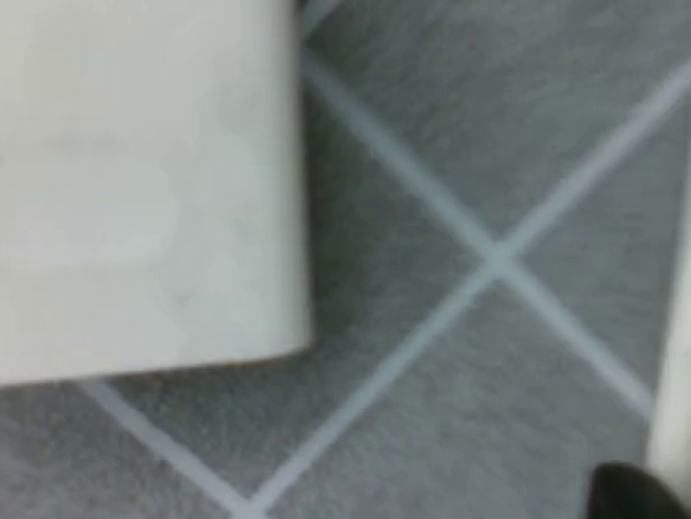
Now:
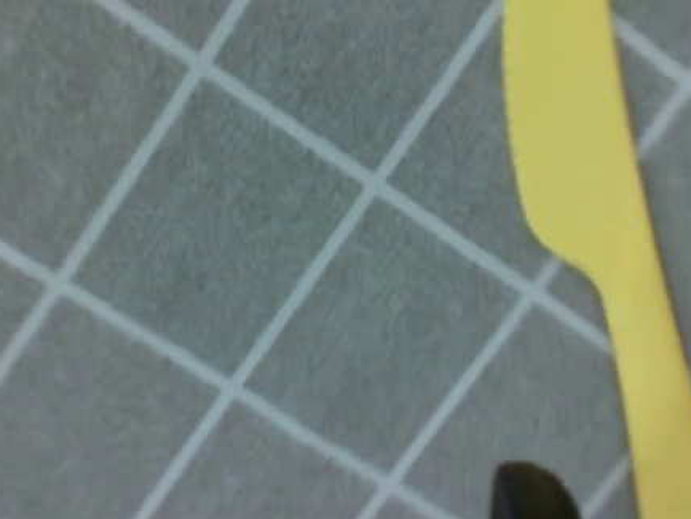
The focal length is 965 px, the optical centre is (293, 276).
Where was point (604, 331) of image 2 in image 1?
out of view
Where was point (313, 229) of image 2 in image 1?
out of view
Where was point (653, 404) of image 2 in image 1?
out of view
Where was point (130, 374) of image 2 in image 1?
out of view
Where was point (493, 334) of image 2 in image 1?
out of view
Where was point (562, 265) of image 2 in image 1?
out of view
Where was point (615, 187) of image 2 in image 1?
out of view
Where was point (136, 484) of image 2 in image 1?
out of view
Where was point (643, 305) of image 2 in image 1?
out of view
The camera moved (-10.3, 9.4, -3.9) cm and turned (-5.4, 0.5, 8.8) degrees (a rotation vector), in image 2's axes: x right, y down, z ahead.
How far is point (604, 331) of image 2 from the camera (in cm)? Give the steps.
Same point in image 1: out of view, so can't triangulate
Estimated depth ≈ 19.2 cm
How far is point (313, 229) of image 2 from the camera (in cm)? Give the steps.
Same point in image 1: out of view, so can't triangulate
Estimated depth ≈ 18.1 cm
